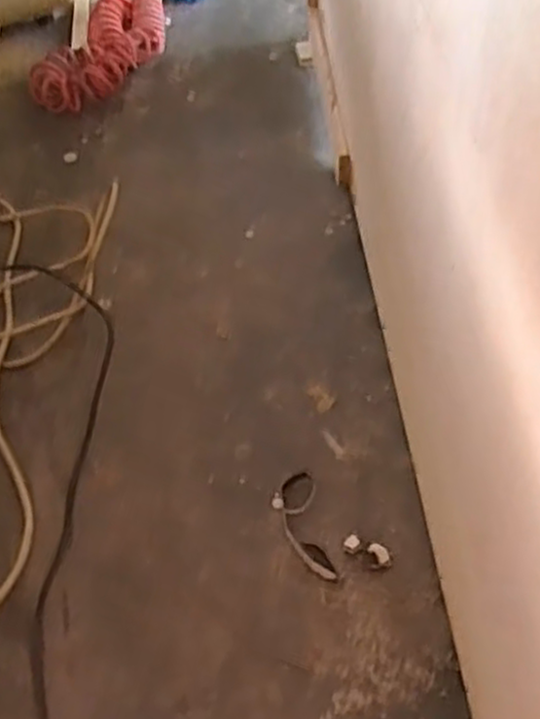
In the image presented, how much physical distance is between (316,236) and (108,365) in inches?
15.69

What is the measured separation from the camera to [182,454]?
0.948 m

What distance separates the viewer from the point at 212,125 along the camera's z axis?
1431 mm

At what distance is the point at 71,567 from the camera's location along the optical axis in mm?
861

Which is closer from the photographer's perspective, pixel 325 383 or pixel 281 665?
pixel 281 665

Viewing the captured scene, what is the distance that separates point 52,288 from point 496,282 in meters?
0.772

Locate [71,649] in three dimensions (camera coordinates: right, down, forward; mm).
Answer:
(-208, 304, 803)

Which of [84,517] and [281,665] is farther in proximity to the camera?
[84,517]

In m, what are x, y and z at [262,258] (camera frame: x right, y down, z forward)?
(-0.012, -0.156, 1.182)

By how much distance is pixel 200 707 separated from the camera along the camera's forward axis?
29.71 inches

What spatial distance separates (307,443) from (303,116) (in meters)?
0.710

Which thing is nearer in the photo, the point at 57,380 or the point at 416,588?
the point at 416,588

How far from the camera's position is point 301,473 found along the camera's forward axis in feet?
3.013

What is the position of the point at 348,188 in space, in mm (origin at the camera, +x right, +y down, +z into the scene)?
(128, -279, 1249)

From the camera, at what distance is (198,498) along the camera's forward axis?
907 mm

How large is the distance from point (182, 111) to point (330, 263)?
20.10 inches

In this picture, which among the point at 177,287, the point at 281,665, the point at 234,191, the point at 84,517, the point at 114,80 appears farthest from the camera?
the point at 114,80

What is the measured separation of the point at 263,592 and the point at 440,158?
48.1 cm

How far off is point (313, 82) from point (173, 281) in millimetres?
552

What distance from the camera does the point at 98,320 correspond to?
1088 millimetres

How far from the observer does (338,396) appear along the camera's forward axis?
39.41 inches

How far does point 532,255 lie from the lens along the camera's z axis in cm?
46.1

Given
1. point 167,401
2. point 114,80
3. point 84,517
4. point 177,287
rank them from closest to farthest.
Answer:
point 84,517
point 167,401
point 177,287
point 114,80
